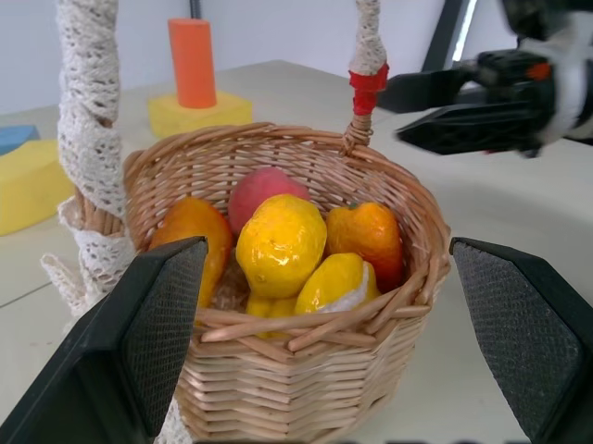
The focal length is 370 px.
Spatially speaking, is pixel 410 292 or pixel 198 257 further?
pixel 410 292

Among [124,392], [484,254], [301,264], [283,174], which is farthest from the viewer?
[283,174]

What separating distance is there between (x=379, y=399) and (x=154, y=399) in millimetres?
163

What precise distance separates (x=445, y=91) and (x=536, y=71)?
0.082 metres

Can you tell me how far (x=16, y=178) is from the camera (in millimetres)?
311

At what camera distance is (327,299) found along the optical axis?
0.603 ft

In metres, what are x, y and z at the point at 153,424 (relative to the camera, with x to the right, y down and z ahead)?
(-0.027, 0.038, 0.067)

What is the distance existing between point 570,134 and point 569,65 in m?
0.041

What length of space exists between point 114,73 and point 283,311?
141mm

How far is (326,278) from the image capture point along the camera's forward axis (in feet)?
0.639

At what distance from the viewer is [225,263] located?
24.9 cm

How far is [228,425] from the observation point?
0.536 ft

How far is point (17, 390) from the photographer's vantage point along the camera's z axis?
0.685ft

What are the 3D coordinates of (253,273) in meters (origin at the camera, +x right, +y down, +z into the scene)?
(-0.024, 0.028, 0.201)

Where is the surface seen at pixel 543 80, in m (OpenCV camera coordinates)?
(0.141, -0.082, 0.206)

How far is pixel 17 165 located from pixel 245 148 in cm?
21.5

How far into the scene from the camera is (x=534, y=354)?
69 mm

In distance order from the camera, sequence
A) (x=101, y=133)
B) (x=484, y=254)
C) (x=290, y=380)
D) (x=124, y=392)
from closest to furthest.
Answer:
(x=124, y=392) → (x=484, y=254) → (x=101, y=133) → (x=290, y=380)

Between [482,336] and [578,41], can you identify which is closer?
[482,336]

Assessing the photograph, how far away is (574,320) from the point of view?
61mm

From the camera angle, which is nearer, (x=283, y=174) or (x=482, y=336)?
(x=482, y=336)

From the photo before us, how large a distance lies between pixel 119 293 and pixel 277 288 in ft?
0.450

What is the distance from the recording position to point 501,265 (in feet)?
0.259
